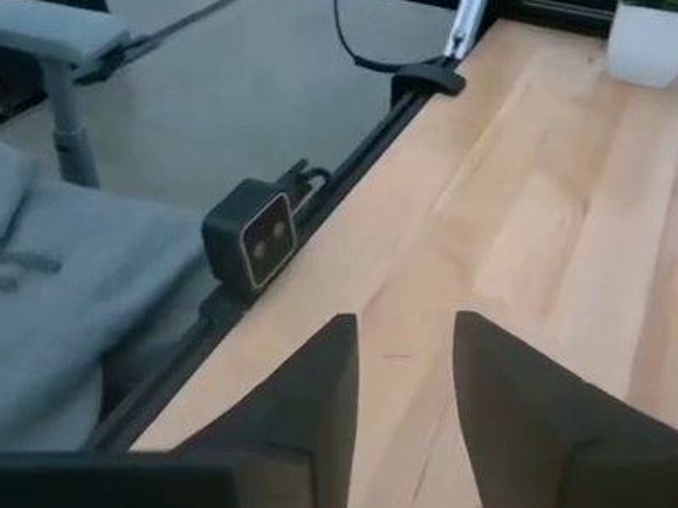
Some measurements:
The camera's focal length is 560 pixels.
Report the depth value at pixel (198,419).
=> 0.268 meters
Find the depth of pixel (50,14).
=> 0.699 meters
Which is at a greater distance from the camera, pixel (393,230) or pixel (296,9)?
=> Pixel (296,9)
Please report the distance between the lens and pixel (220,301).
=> 0.313 meters
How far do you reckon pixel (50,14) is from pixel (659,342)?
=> 0.754 meters
